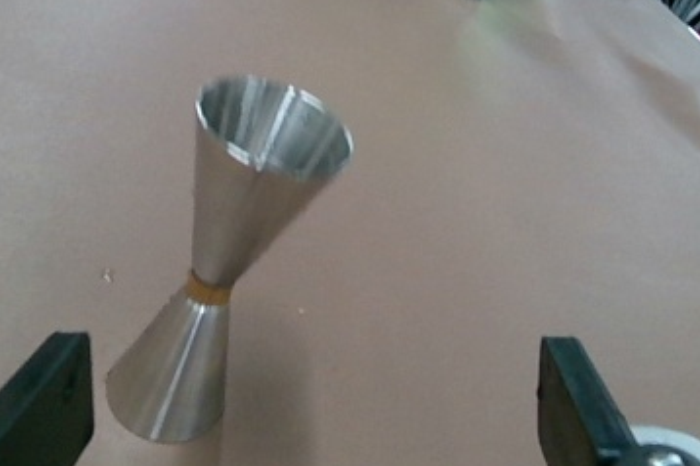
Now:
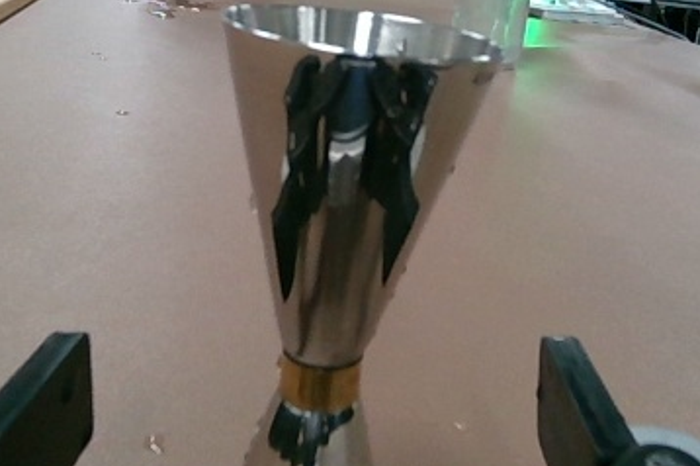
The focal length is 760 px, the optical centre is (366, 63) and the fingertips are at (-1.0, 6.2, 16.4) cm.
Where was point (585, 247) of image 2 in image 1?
[448, 196]
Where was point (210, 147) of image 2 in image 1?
[193, 32]
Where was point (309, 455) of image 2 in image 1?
[193, 321]
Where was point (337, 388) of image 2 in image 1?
[216, 296]
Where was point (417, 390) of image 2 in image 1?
[283, 281]
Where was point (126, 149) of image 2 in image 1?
[126, 19]
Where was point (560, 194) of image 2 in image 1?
[455, 143]
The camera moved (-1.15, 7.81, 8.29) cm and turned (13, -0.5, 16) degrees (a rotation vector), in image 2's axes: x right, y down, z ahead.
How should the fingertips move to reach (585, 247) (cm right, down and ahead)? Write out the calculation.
Match in image 1: (448, 196)
Lens distortion: small
Without the rotation = (448, 196) rotated by (-13, 0.5, -16) degrees = (521, 351)
Parallax in y = 351 − 247 = 104 px
Pixels from centre = 351 − 63 = 288 px
Depth = (focal length × move down − pixels from centre × move ahead) / parallax = (760 × 7.81 − 288 × 8.29) / 104 = (5935.6 − 2387.52) / 104 = 3548.08 / 104 = 34.1 cm
Right of the camera = (x − centre x) × depth / focal length = (585 − 366) × 34.1 / 760 = 9.8 cm
Down from the camera = (y − centre y) × depth / focal length = (247 − 63) × 34.1 / 760 = 8.3 cm
From the fingertips = (right, down, depth) − fingertips = (9.8, 8.3, 34.1) − (-1.0, 6.2, 16.4) = (10.8, 2.1, 17.7) cm
Between the fingers? no
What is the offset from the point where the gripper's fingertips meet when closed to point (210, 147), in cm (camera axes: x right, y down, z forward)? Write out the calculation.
Match in image 1: (193, 32)
Lens distortion: small
Without the rotation = (193, 32) rotated by (-13, 0.5, -16) degrees = (218, 253)
Parallax in y = 253 − 147 = 106 px
Pixels from centre = 253 − 63 = 190 px
Depth = (focal length × move down − pixels from centre × move ahead) / parallax = (760 × 7.81 − 190 × 8.29) / 106 = (5935.6 − 1575.1) / 106 = 4360.5 / 106 = 41.1 cm
Right of the camera = (x − centre x) × depth / focal length = (210 − 366) × 41.1 / 760 = -8.4 cm
Down from the camera = (y − centre y) × depth / focal length = (147 − 63) × 41.1 / 760 = 4.5 cm
From the fingertips = (right, down, depth) − fingertips = (-8.4, 4.5, 41.1) − (-1.0, 6.2, 16.4) = (-7.4, -1.7, 24.7) cm
Between the fingers? no
